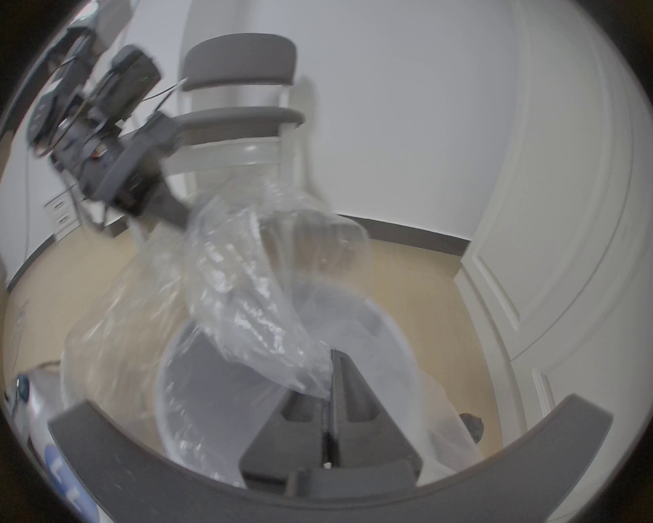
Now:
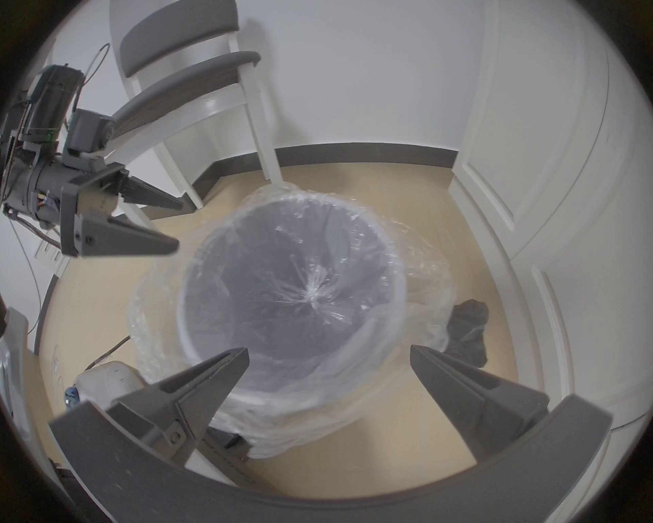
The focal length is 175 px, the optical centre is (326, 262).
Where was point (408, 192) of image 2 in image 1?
[415, 278]
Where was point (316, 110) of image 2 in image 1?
[341, 183]
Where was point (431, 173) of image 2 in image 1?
[439, 260]
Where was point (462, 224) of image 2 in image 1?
[465, 317]
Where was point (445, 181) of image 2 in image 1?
[452, 271]
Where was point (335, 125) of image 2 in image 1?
[356, 201]
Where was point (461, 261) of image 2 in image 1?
[460, 358]
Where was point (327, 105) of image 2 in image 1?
[352, 180]
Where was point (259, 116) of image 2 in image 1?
[286, 182]
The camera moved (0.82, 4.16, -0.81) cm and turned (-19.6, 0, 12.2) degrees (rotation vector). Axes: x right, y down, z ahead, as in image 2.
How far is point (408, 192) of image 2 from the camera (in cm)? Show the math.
Match in image 1: (415, 278)
Lens distortion: too large to triangulate
Depth by eye ≈ 58.8 cm
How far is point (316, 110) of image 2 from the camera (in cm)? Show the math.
Match in image 1: (341, 183)
Lens distortion: too large to triangulate
Depth by eye ≈ 55.2 cm
